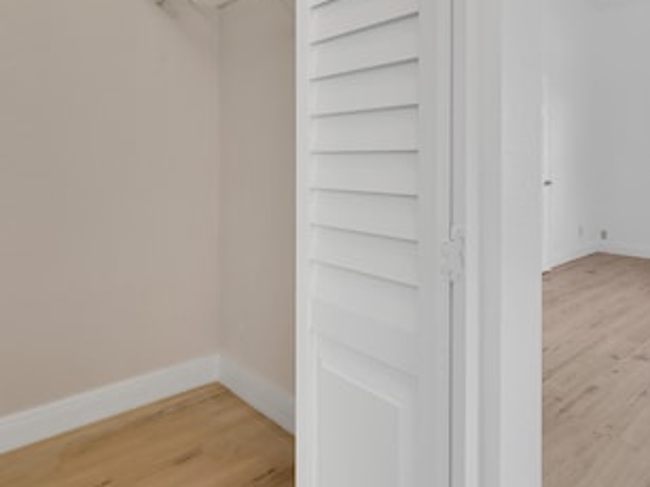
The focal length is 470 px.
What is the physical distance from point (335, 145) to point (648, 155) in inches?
184

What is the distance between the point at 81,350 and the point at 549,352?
2.24m

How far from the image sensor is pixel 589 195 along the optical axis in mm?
4569

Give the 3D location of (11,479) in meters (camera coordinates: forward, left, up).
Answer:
(1.95, 1.00, -0.75)

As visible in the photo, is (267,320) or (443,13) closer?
(443,13)

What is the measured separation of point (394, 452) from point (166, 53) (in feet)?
6.29

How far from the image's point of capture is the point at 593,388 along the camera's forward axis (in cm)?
215

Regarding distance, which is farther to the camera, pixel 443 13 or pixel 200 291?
pixel 200 291

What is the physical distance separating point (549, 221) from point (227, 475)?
11.2 ft

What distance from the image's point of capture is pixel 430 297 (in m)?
0.80

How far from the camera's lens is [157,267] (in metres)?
2.29

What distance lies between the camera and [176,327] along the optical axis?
7.78ft

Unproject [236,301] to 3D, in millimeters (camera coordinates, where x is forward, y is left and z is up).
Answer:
(2329, 362, -231)

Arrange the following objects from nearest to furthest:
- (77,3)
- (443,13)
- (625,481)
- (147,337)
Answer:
(443,13), (625,481), (77,3), (147,337)

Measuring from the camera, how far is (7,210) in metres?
1.98

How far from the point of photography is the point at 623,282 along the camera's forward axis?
3.68 meters

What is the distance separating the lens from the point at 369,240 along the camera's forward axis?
96 cm

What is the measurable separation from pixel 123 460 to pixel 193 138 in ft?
4.21

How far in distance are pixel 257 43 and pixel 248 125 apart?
0.36 metres

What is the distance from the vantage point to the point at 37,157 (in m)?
1.99

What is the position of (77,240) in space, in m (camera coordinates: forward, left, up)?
(2.12, 0.95, 0.05)

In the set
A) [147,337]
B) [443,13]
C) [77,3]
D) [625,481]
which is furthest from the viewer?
[147,337]
